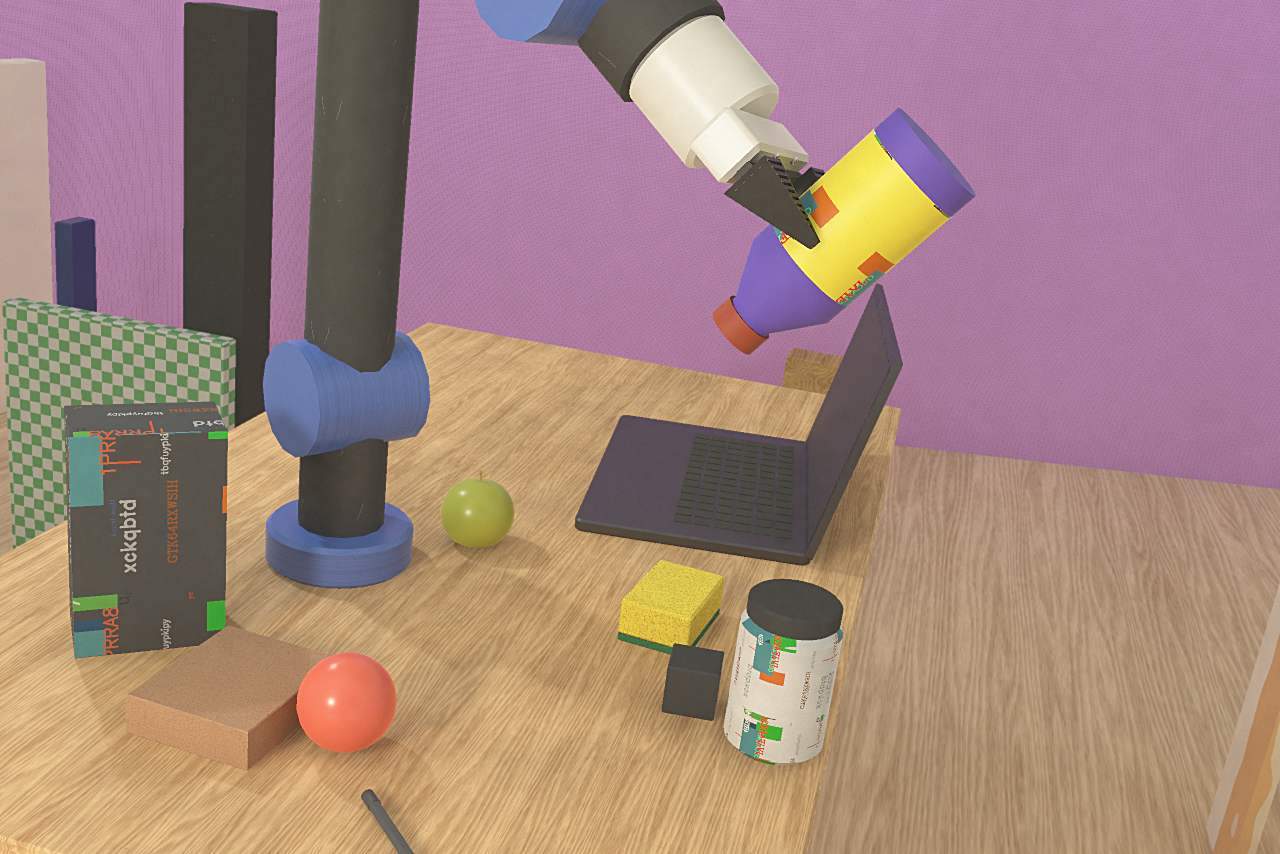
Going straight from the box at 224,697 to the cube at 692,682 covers 31.3 cm.
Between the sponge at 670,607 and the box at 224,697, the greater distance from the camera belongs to the sponge.
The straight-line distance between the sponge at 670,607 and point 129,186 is 354.3 cm.
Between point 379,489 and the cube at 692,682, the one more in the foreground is the cube at 692,682.
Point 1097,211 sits 403.1 cm from the camera.
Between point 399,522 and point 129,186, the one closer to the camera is point 399,522.
